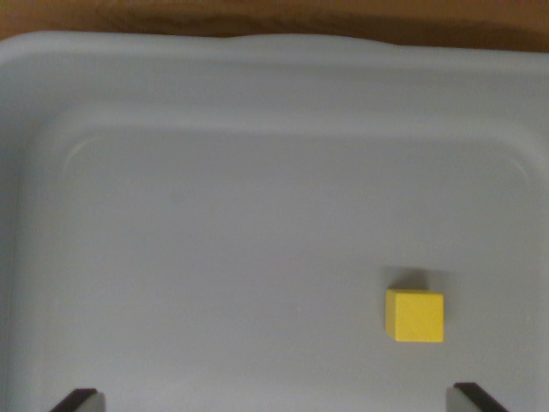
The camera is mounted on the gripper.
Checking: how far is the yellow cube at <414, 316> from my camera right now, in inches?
Somewhere near 19.0 inches.
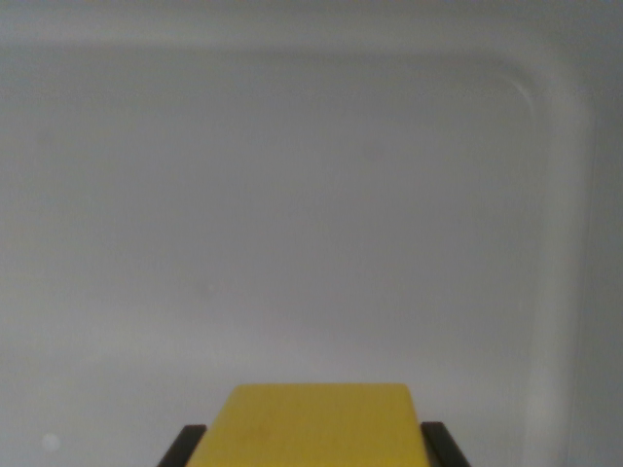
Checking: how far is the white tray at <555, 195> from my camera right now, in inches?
Somewhere near 16.6 inches.
